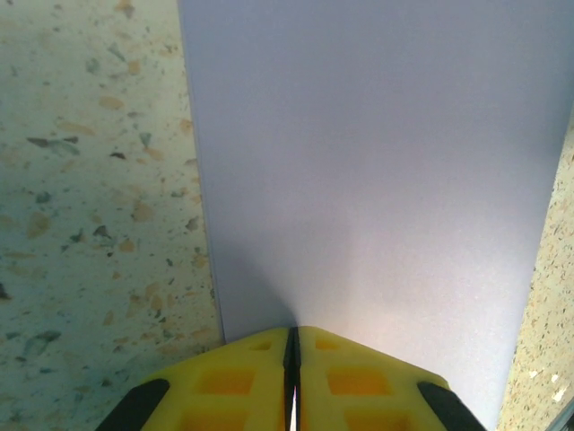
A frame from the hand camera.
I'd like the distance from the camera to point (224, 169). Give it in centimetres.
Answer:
Depth: 7.2 centimetres.
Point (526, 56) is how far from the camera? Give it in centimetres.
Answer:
It's about 11.4 centimetres away.
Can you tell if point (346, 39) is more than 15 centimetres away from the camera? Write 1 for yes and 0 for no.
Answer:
0
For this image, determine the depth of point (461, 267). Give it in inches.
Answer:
Depth: 4.8 inches.
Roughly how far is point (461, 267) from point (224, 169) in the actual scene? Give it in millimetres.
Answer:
Best guess: 94 millimetres.
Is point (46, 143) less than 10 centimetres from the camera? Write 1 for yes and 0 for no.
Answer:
1
